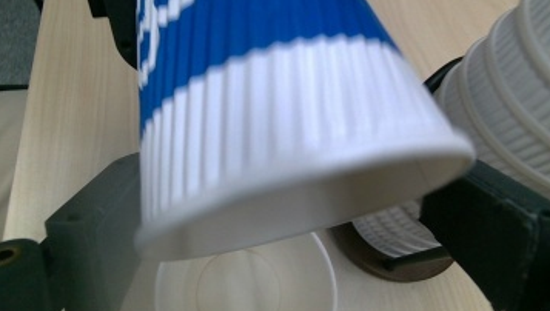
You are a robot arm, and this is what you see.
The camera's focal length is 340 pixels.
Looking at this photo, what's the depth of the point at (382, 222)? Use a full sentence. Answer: The estimated depth of the point at (382, 222) from the camera is 8.4 in.
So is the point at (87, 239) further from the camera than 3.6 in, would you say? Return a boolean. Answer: false
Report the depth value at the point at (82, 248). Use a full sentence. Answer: The picture puts the point at (82, 248) at a depth of 2.4 in.
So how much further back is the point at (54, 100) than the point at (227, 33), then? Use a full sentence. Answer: The offset in depth of the point at (54, 100) relative to the point at (227, 33) is 8.0 in.
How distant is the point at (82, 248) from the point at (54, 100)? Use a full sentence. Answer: The Euclidean distance from the point at (54, 100) to the point at (82, 248) measures 10.3 in.
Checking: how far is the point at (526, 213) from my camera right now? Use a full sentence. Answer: The camera sees the point at (526, 213) at a depth of 2.6 in.
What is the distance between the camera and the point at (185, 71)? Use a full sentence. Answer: Looking through the camera, the point at (185, 71) is about 2.6 in away.
